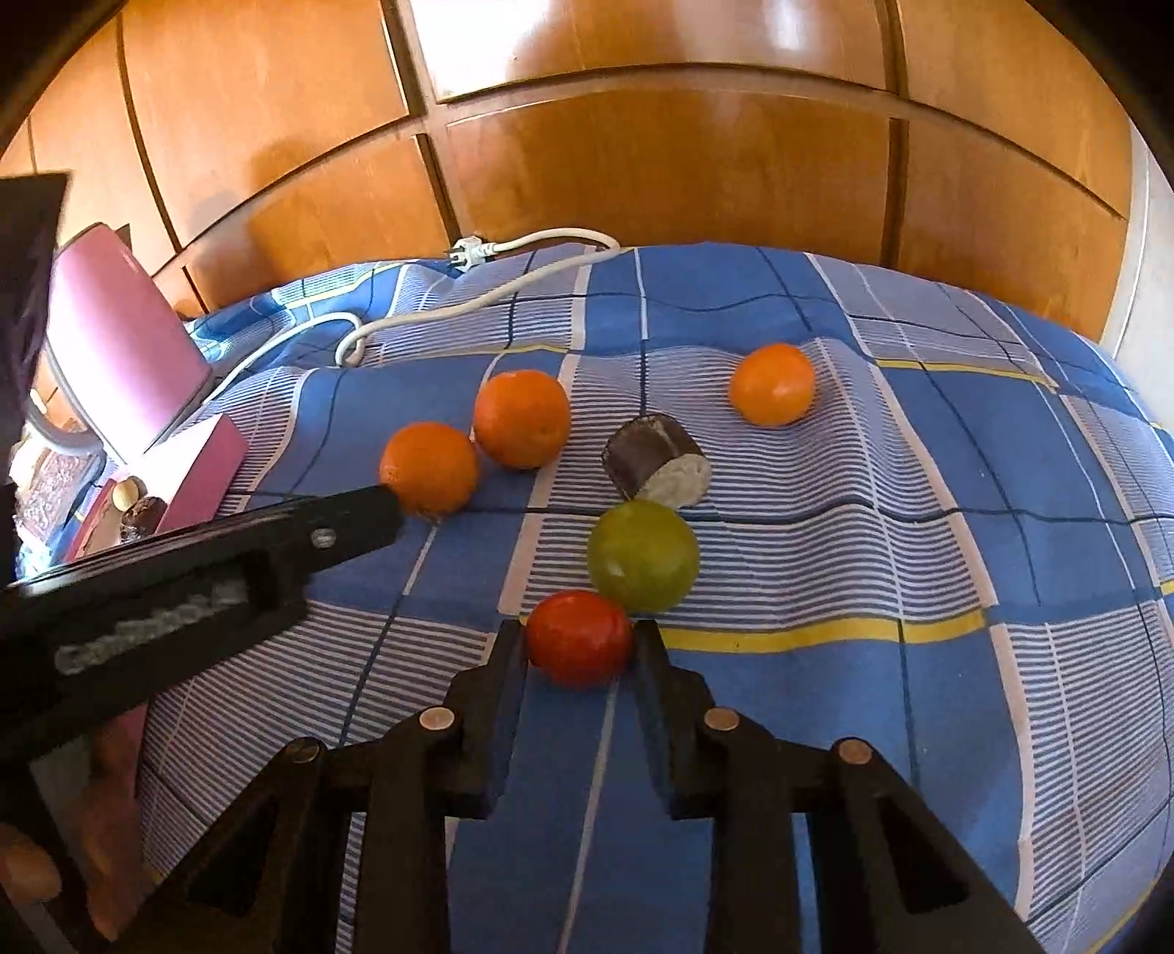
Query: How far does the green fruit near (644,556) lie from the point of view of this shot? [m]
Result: About 0.120 meters.
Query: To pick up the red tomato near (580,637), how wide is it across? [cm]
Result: About 2.7 centimeters.
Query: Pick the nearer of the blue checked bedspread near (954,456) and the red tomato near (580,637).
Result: The red tomato.
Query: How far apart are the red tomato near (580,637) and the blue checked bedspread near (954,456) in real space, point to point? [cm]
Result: About 18.2 centimeters.
